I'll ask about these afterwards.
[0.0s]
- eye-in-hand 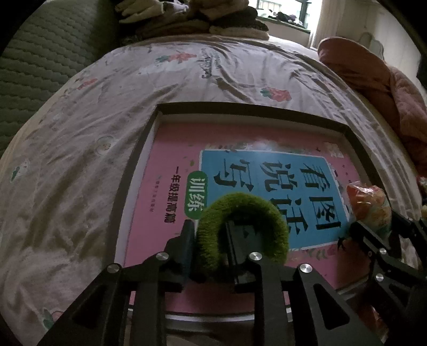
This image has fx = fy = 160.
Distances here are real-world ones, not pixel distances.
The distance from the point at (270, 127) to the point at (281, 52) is 0.532 m.
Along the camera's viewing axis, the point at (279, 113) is 0.199 m out.
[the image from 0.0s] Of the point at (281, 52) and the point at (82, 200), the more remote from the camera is the point at (281, 52).
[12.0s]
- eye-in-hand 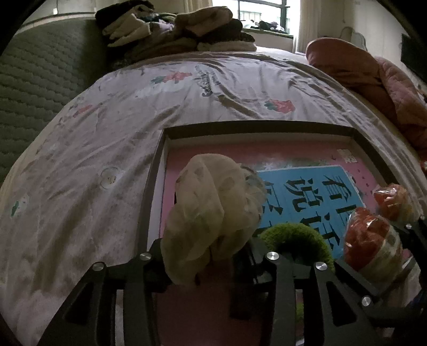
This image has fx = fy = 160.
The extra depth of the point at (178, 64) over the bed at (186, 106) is 0.210 m.
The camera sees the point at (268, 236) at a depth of 0.105 m.
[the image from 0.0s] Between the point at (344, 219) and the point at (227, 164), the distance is 0.151 m.
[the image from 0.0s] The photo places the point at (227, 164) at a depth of 0.173 m.
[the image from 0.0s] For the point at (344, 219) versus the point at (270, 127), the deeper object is the point at (270, 127).
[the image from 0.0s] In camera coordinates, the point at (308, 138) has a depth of 0.203 m.
